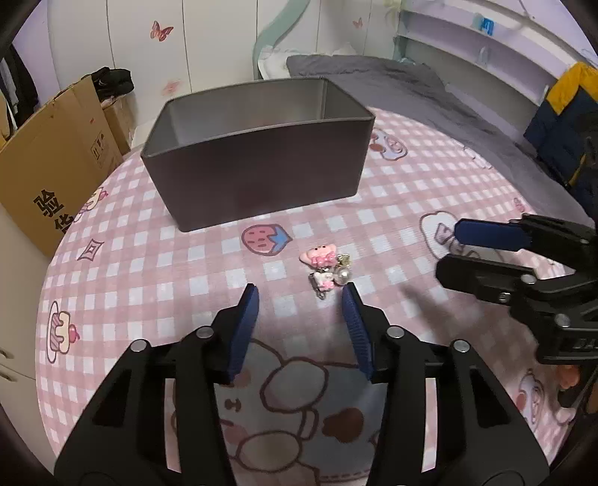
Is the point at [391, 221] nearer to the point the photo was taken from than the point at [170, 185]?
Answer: no
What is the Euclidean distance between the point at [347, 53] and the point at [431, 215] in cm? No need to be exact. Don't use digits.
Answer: one hundred fifty-two centimetres
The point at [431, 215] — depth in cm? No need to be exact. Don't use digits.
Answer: seventeen centimetres
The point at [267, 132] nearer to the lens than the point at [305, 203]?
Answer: yes
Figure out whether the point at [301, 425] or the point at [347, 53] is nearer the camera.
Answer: the point at [301, 425]
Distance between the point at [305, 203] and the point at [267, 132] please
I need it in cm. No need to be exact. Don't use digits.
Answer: seven centimetres
